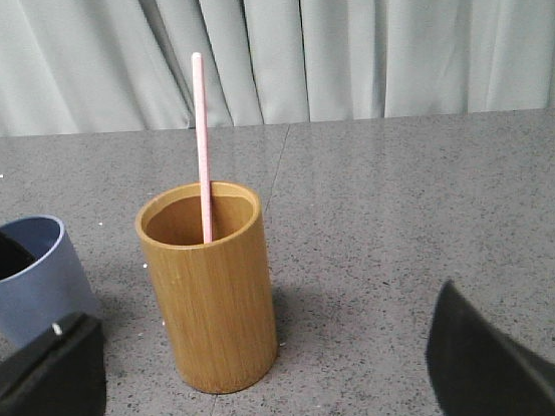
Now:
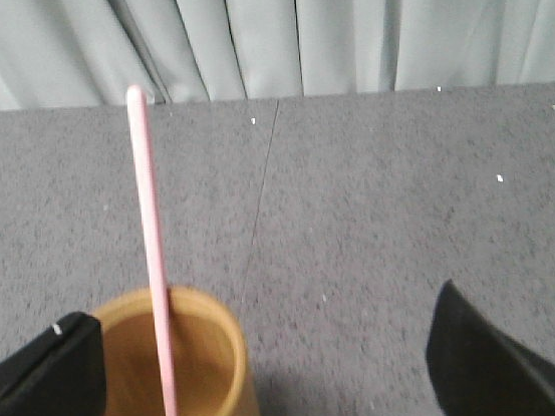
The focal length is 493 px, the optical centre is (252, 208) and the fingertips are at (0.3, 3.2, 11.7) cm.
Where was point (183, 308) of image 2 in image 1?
[219, 191]
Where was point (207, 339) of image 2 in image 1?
[233, 215]
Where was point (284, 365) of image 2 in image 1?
[287, 281]
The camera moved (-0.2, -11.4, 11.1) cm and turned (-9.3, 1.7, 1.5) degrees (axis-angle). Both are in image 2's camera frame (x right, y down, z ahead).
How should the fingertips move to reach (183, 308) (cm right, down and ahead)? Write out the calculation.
Match in image 1: (219, 191)
Lens distortion: small
Without the rotation = (219, 191) rotated by (9.3, -1.7, -1.5) degrees = (202, 111)
Shift in y = 111 - 308 = -197 px
Pixels from centre = 111 - 208 = -97 px
Depth = (focal length * move down - pixels from centre * move ahead) / shift = (493 * (-11.4) - (-97) * 11.1) / (-197) = (-5620.2 - (-1076.7)) / (-197) = -4543.5 / (-197) = 23.1 cm
Right of the camera = (x - centre x) * depth / focal length = (183 - 252) * 23.1 / 493 = -3.2 cm
Down from the camera = (y - centre y) * depth / focal length = (308 - 208) * 23.1 / 493 = 4.7 cm
From the fingertips = (right, down, depth) - fingertips = (-3.2, 4.7, 23.1) - (0.3, 3.2, 11.7) = (-3.5, 1.5, 11.4) cm
Would closing now pinch that exact spot? no
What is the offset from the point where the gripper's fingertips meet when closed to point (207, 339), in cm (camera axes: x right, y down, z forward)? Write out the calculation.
Match in image 1: (233, 215)
Lens distortion: small
Without the rotation = (233, 215) rotated by (9.3, -1.7, -1.5) degrees = (217, 135)
Shift in y = 135 - 339 = -204 px
Pixels from centre = 135 - 208 = -73 px
Depth = (focal length * move down - pixels from centre * move ahead) / shift = (493 * (-11.4) - (-73) * 11.1) / (-204) = (-5620.2 - (-810.3)) / (-204) = -4809.9 / (-204) = 23.6 cm
Right of the camera = (x - centre x) * depth / focal length = (207 - 252) * 23.6 / 493 = -2.2 cm
Down from the camera = (y - centre y) * depth / focal length = (339 - 208) * 23.6 / 493 = 6.3 cm
From the fingertips = (right, down, depth) - fingertips = (-2.2, 6.3, 23.6) - (0.3, 3.2, 11.7) = (-2.5, 3.1, 11.9) cm
Would closing now pinch that exact spot? no
